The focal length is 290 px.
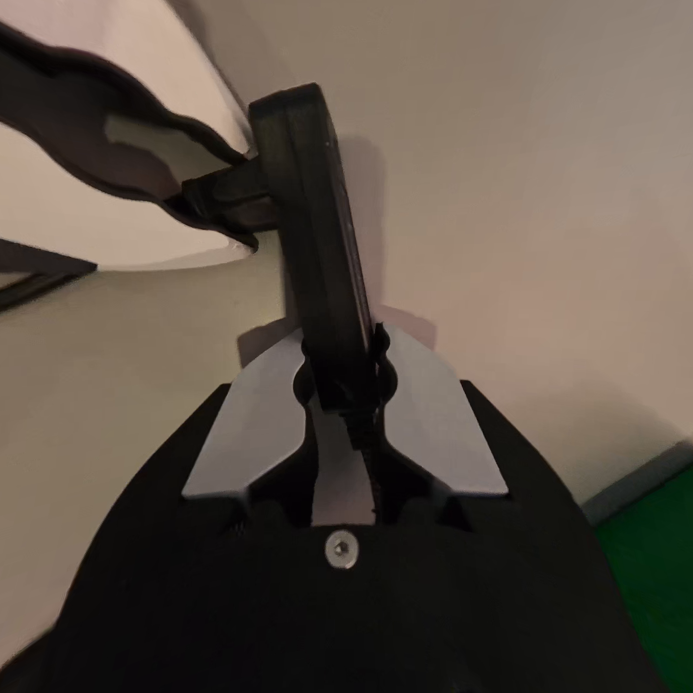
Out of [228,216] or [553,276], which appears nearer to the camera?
[228,216]

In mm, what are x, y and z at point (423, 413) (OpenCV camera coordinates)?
(22, 19, 83)

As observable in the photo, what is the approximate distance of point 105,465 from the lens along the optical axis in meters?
0.153

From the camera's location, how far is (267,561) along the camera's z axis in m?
0.049

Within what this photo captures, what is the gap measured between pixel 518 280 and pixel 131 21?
0.172m

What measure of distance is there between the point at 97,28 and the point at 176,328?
0.101 metres

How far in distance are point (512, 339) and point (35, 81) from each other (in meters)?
0.241

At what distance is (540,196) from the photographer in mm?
143

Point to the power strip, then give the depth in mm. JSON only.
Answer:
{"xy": [315, 210], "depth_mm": 99}

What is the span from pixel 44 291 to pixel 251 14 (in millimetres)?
147

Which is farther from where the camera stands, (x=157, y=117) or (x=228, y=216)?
(x=228, y=216)

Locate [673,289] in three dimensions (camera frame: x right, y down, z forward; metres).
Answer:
(0.180, -0.031, 0.160)

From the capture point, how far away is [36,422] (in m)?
0.145

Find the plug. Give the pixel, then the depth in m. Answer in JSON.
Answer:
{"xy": [225, 202], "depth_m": 0.108}

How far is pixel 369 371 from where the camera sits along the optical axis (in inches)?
4.50

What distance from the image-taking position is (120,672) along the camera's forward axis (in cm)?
3.8

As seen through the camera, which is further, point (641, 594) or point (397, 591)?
point (641, 594)

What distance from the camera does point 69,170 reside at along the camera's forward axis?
0.255 feet

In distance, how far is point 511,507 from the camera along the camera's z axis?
6.0 cm
